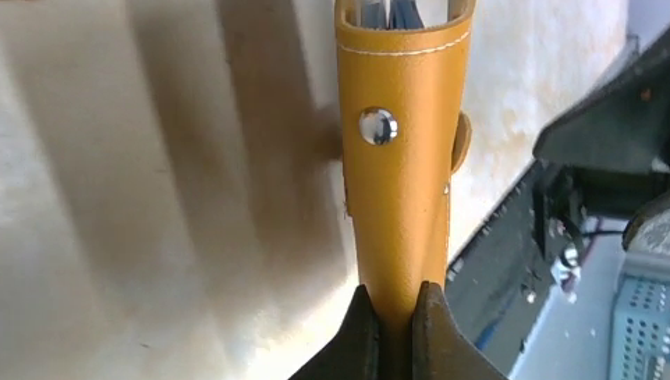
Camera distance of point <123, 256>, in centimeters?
Roughly 13.4 centimeters.

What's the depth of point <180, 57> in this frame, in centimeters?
It's about 14.0 centimeters away.

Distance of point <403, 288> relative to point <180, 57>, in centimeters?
Best guess: 7.2 centimeters.

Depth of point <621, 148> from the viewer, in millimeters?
That's 224 millimeters.

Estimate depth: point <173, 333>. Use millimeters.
It's roughly 147 millimeters from the lens.

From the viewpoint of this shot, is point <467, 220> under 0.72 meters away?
Yes

